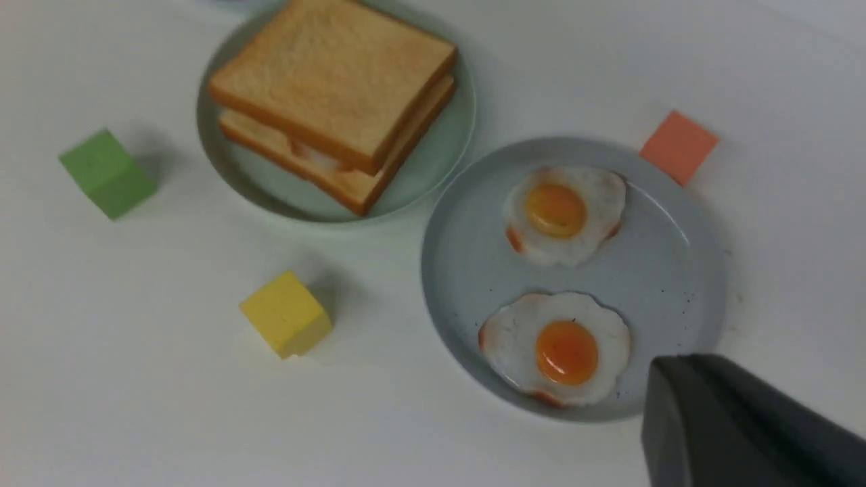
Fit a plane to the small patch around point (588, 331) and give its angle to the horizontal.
approx. 11°

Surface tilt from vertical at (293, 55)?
approx. 83°

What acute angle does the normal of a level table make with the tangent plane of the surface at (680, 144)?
approx. 86°

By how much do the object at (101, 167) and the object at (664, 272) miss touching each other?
approx. 18.0 centimetres

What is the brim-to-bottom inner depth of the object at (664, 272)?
approx. 1.5 centimetres

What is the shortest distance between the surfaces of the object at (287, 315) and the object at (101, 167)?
approx. 11.4 centimetres

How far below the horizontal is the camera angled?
approx. 66°

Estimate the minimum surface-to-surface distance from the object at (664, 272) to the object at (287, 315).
approx. 5.8 centimetres

